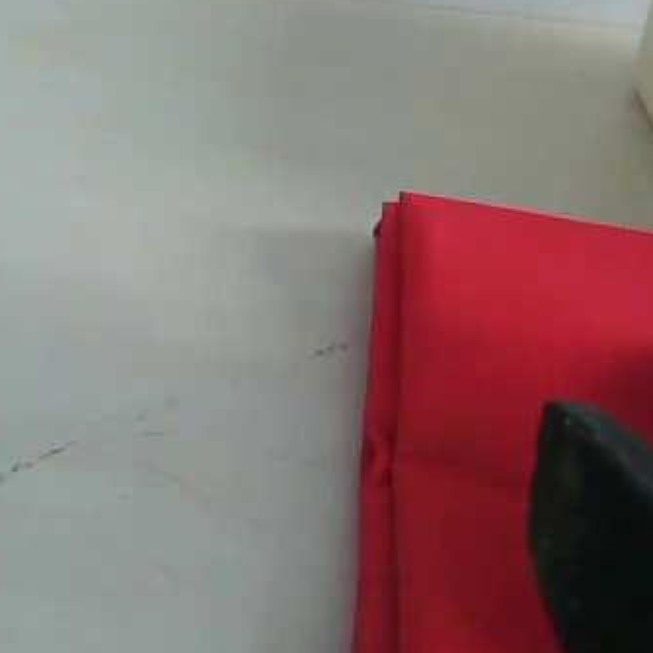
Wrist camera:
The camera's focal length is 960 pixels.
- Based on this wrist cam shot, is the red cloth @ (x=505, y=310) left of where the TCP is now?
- no
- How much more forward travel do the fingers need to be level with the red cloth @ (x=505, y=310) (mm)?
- 226 mm or so.
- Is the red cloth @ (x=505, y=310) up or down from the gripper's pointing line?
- Shift down.
